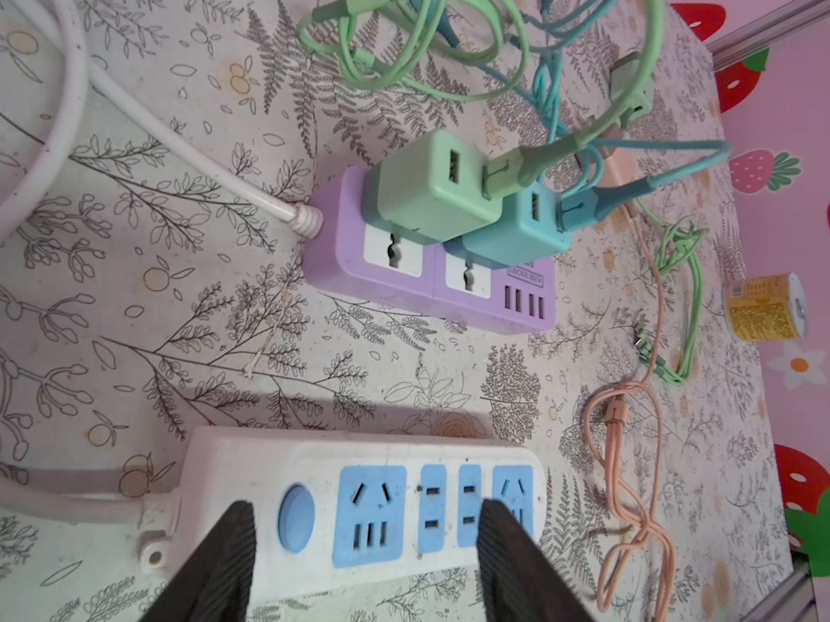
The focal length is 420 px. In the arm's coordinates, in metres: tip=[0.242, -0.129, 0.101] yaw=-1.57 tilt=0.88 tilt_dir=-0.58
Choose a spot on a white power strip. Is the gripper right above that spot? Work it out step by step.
White power strip: pixel (357, 448)
Going straight down, the gripper lands at: (260, 478)
Gap right in the image ~ 0.041 m
Gap up in the image ~ 0.007 m
Image right, in the arm's axes = (cos(yaw), sin(yaw)) = (cos(-1.57), sin(-1.57)) = (0.001, -1.000)
Image up, in the arm's axes = (-sin(yaw), cos(yaw)) = (1.000, 0.001)
Move = gap right * image right + gap up * image up = 0.041 * (0.001, -1.000) + 0.007 * (1.000, 0.001) = (0.007, -0.041) m
New position = tip + move = (0.242, -0.129) + (0.007, -0.041) = (0.249, -0.170) m
Length of the move = sqrt(0.007**2 + (-0.041)**2) = 0.042 m
Lined up (within 0.02 m)? 0.042 >= 0.02, so no
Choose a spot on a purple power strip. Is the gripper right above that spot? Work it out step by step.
Purple power strip: pixel (435, 286)
Going straight down, the gripper lands at: (260, 478)
Gap right in the image ~ 0.083 m
Gap up in the image ~ 0.074 m
Image right, in the arm's axes = (cos(yaw), sin(yaw)) = (cos(-1.57), sin(-1.57)) = (0.001, -1.000)
Image up, in the arm's axes = (-sin(yaw), cos(yaw)) = (1.000, 0.001)
Move = gap right * image right + gap up * image up = 0.083 * (0.001, -1.000) + 0.074 * (1.000, 0.001) = (0.074, -0.083) m
New position = tip + move = (0.242, -0.129) + (0.074, -0.083) = (0.316, -0.212) m
Length of the move = sqrt(0.074**2 + (-0.083)**2) = 0.111 m
Lined up (within 0.02 m)? 0.111 >= 0.02, so no
